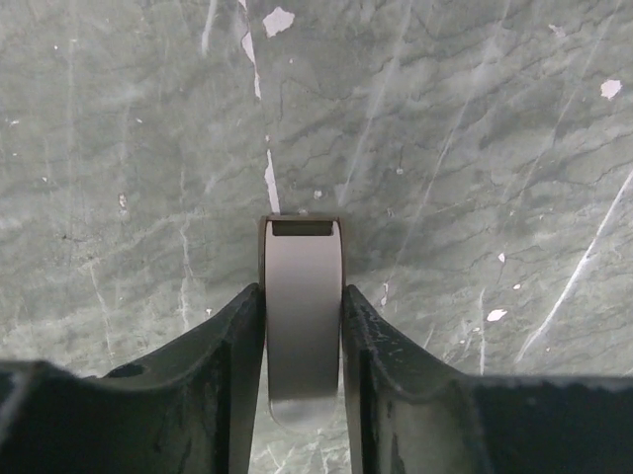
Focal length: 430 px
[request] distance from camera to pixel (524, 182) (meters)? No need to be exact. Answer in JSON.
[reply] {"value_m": 0.15}
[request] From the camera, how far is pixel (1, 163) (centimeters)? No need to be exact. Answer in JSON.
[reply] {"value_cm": 13}
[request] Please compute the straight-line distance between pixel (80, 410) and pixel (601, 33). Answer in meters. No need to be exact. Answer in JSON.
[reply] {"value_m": 0.17}
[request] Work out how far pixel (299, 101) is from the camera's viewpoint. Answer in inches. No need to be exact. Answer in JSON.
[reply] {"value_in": 5}
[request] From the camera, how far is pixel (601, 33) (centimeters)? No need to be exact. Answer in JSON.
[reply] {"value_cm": 13}
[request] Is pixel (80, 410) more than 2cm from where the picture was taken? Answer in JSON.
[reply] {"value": true}
